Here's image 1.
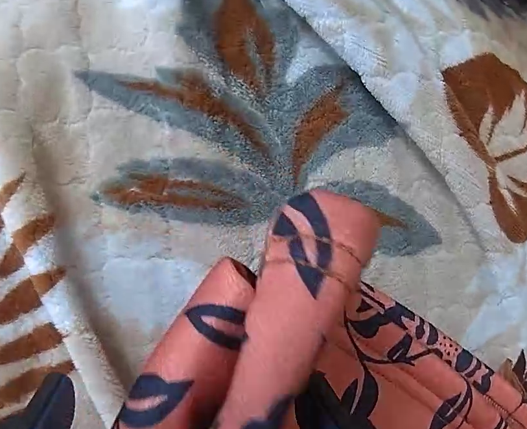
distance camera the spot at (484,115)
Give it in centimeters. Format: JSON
{"answer_cm": 18.6}
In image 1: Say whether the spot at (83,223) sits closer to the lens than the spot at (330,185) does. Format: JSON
{"answer": true}
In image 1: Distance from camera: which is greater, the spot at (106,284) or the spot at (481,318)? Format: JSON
{"answer": "spot at (481,318)"}
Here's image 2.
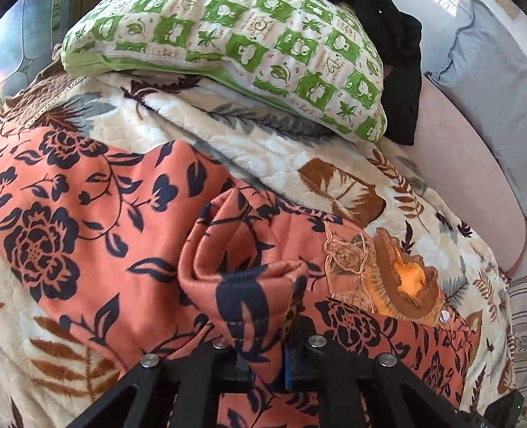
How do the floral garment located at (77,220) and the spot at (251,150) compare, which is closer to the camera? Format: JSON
{"answer": "floral garment located at (77,220)"}
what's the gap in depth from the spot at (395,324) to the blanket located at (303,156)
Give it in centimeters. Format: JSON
{"answer_cm": 9.6}
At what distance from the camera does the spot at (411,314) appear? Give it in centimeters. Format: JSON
{"answer_cm": 22.0}
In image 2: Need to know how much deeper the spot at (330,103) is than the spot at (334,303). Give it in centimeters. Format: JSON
{"answer_cm": 7.8}
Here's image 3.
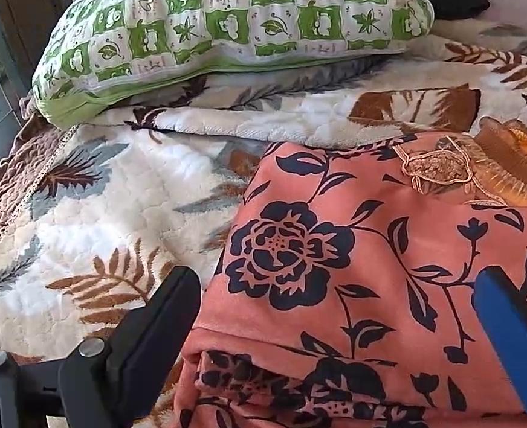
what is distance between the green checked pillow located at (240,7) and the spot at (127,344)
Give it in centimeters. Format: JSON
{"answer_cm": 34.6}
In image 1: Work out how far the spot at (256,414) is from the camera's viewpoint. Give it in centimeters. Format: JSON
{"answer_cm": 8.2}
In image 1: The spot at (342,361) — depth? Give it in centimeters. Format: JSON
{"answer_cm": 14.9}
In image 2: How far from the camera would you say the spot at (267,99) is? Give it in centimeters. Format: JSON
{"answer_cm": 28.7}
